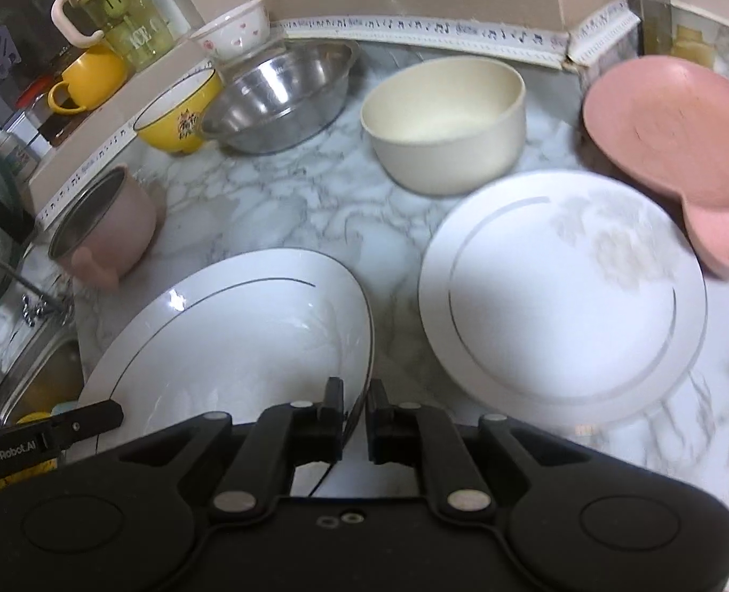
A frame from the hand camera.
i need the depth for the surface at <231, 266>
Close to 21.5 centimetres.
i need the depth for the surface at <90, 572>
Close to 3.2 centimetres.
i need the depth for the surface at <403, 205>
Close to 27.1 centimetres.
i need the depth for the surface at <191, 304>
Close to 21.7 centimetres.
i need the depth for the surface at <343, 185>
Close to 30.6 centimetres.
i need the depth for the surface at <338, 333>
Close to 17.8 centimetres.
